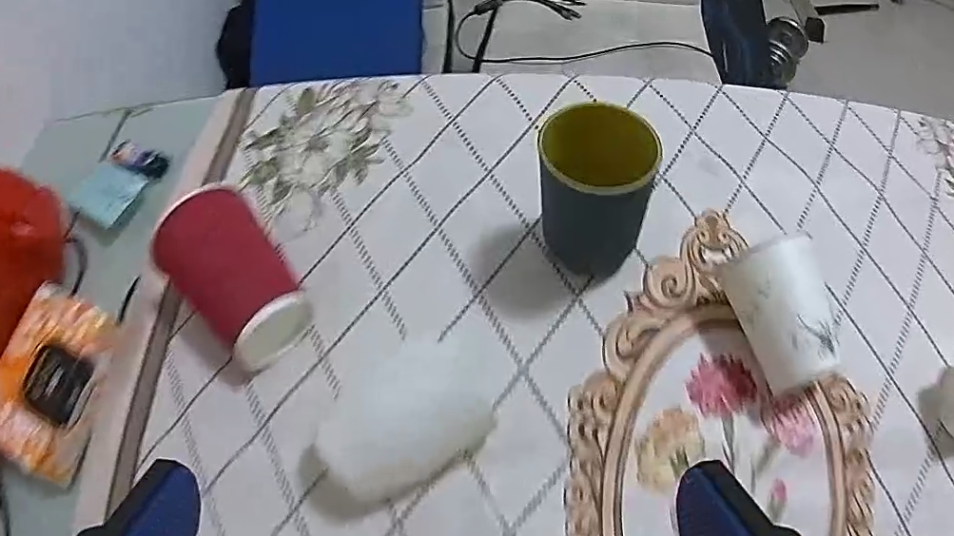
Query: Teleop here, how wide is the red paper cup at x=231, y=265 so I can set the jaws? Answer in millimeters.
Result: 75 millimeters
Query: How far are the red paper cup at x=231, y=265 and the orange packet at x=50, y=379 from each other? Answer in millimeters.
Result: 178 millimeters
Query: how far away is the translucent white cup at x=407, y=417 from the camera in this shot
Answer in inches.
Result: 12.3 inches
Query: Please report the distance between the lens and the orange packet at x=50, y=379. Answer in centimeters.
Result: 37.1 centimeters
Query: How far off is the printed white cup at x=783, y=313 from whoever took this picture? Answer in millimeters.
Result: 310 millimeters
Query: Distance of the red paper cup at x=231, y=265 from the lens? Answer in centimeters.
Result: 37.1 centimeters
